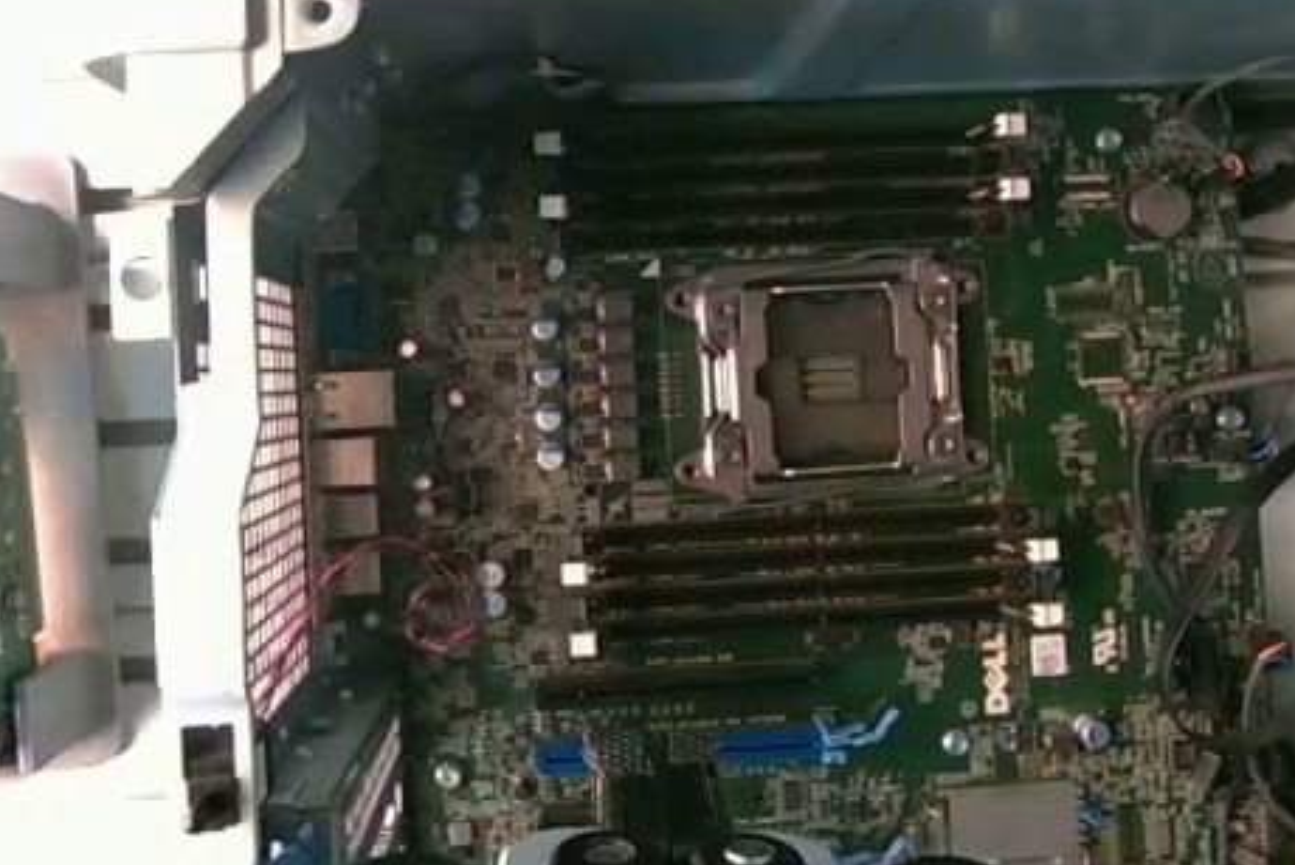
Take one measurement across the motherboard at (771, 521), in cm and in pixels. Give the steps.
True size ≈ 25.7 cm
Edge pixels: (333, 521), (1127, 521)
Size in pixels = 1127 - 333 = 794 px
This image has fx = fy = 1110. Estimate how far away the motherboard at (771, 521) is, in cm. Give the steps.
Depth = focal length × true size / size in pixels = 1110 × 25.7 / 794 = 35.9 cm
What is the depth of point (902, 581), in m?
0.359
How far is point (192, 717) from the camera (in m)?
0.208
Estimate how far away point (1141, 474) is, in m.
0.354
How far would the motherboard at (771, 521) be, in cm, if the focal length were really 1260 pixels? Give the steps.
Depth = focal length × true size / size in pixels = 1260 × 25.7 / 794 = 40.8 cm
